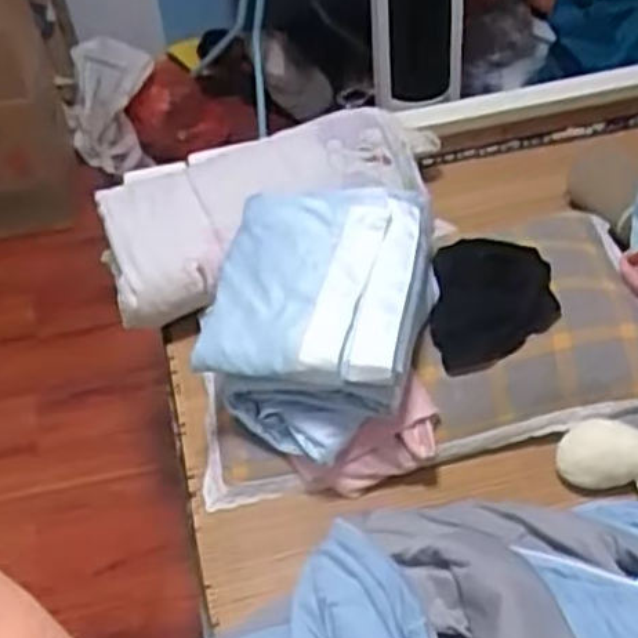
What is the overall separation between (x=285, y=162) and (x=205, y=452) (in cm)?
40.7

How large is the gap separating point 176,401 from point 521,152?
68.3cm

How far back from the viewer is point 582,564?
2.905 feet

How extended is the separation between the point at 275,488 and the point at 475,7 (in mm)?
1367

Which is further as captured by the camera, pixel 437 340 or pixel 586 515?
pixel 437 340

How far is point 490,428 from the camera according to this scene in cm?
105.1

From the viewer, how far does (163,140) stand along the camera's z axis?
218.4 cm

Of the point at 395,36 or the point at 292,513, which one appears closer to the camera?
the point at 292,513

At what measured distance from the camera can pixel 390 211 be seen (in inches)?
40.71

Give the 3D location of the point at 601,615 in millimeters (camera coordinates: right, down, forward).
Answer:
(255, 267, 839)

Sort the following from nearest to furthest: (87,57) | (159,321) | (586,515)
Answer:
1. (586,515)
2. (159,321)
3. (87,57)

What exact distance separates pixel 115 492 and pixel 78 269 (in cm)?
47.3

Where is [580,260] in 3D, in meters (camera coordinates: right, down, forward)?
(0.312, -0.070, 1.108)

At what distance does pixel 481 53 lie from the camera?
2.059 m

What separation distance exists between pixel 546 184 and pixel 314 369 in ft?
1.933

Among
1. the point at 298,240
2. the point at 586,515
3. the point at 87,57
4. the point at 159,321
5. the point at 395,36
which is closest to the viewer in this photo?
the point at 586,515

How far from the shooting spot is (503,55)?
2.060 meters

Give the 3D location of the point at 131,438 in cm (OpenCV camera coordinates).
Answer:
(-32.5, 20.7, 161.8)

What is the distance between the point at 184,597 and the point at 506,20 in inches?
56.67

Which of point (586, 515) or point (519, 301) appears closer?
point (586, 515)

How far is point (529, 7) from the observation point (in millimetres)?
2115

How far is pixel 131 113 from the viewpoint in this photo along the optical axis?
7.030 ft

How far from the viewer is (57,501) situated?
5.389ft
